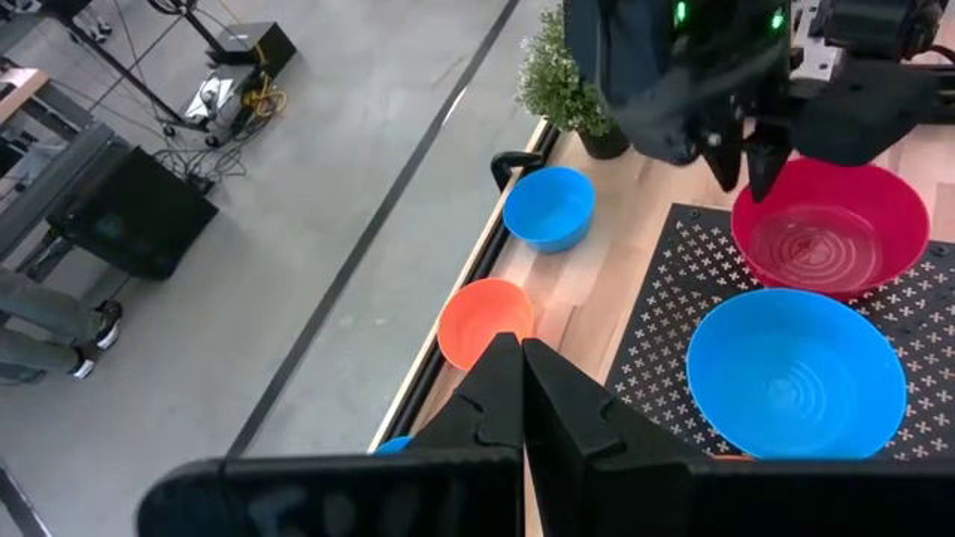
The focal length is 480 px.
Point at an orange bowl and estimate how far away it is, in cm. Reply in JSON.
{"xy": [488, 308], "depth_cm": 61.0}
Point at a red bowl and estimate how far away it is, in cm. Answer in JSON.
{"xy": [830, 237], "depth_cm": 37.9}
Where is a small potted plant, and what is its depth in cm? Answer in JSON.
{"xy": [558, 97], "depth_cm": 56.0}
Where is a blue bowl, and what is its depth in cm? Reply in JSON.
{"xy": [794, 367], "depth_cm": 33.3}
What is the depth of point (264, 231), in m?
2.288
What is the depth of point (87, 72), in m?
3.392
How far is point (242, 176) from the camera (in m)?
2.599
